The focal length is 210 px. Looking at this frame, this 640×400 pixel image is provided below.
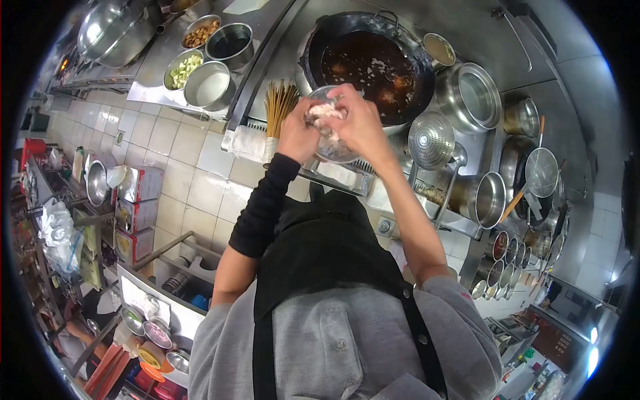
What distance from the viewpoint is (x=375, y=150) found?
0.30m

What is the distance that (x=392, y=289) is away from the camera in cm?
25.5

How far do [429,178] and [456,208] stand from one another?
0.637 ft

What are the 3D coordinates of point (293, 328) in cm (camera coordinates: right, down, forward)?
(-3.6, 14.1, 20.3)

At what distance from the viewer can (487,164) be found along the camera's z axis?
2.664 feet

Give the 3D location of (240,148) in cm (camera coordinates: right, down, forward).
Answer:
(-28.2, -18.9, 62.7)

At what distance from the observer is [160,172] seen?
49.69 inches

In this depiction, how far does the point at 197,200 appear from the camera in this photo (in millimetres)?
1405

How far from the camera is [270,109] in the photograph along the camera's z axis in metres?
0.60

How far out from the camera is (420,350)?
0.16 metres

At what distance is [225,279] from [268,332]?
163 millimetres

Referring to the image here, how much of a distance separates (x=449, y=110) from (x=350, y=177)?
1.967 feet

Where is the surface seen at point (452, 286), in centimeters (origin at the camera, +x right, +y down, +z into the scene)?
(21.8, 14.0, 28.0)

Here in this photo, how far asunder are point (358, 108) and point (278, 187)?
180 millimetres

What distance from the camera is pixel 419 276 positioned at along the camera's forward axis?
1.248ft

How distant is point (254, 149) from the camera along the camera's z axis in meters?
0.63

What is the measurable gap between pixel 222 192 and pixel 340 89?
4.513 ft

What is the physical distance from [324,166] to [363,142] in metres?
0.36
